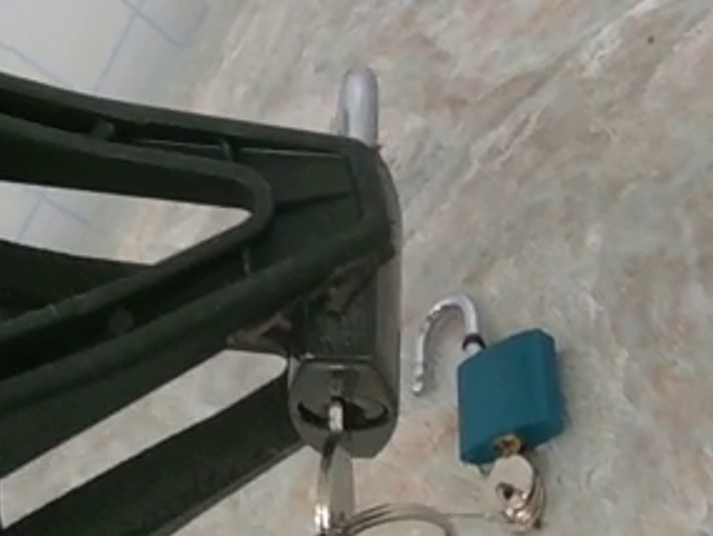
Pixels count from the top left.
Q: i need the depth for the surface at (549, 36)
Measure in cm. Just the number.
A: 41.6
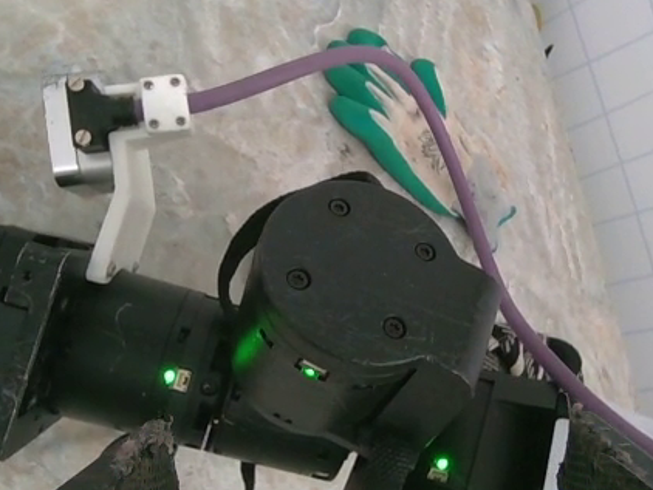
Q: i need the depth for the surface at (565, 221)
Measure in cm. Just the number.
A: 65.5
